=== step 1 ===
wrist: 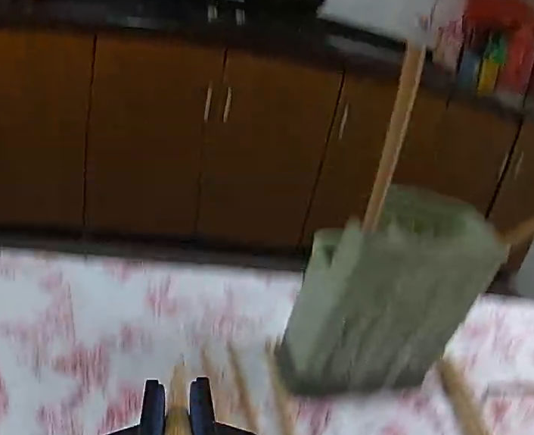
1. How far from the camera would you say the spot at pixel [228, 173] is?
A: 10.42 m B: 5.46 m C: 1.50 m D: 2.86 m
C
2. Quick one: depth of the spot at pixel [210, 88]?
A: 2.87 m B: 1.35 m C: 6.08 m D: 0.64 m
B
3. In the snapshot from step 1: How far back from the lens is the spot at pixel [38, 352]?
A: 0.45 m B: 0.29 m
B
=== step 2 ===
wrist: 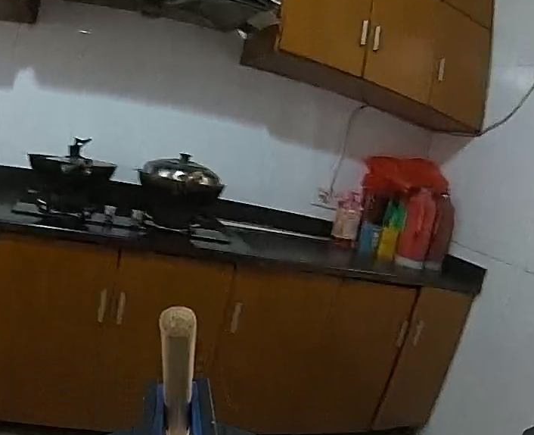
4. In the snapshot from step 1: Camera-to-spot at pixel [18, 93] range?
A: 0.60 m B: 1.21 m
B
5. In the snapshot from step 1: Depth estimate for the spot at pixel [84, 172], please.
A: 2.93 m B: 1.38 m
B
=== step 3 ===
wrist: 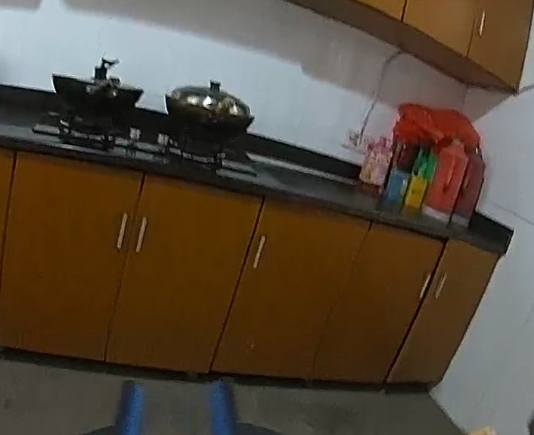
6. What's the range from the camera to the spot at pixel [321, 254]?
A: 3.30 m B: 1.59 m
B
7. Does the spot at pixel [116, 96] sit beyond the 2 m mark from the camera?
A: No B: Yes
A
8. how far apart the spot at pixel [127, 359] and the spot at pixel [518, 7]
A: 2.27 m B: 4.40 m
A
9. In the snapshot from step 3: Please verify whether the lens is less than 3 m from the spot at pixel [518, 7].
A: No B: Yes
B
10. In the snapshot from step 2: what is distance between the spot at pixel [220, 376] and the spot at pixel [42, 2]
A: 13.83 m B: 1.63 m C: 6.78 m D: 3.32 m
B
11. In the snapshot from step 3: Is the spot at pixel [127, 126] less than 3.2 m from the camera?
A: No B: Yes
B
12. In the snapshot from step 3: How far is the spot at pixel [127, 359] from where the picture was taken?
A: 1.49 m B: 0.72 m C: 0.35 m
A
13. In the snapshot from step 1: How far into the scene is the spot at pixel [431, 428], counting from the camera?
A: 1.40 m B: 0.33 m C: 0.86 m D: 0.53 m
B
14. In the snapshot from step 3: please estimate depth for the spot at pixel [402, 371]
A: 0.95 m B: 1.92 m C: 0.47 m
B
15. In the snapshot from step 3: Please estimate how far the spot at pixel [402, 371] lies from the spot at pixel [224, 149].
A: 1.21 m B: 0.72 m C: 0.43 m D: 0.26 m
A
